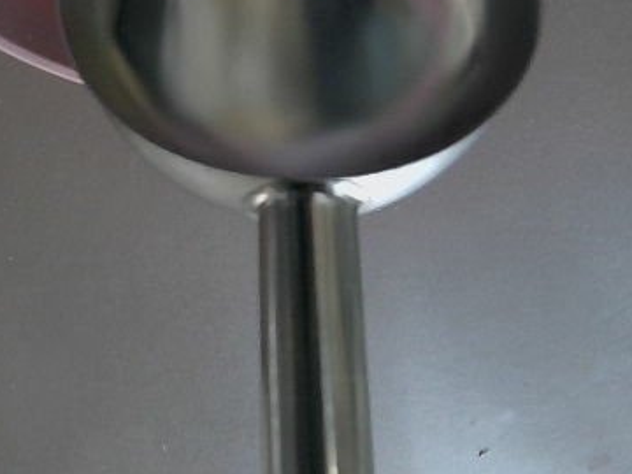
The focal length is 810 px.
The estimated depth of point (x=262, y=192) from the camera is 12 cm.
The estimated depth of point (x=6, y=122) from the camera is 30 cm.
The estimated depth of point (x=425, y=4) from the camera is 13 cm.
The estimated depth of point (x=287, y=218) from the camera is 11 cm.
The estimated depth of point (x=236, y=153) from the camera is 12 cm.
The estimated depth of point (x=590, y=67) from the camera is 35 cm.
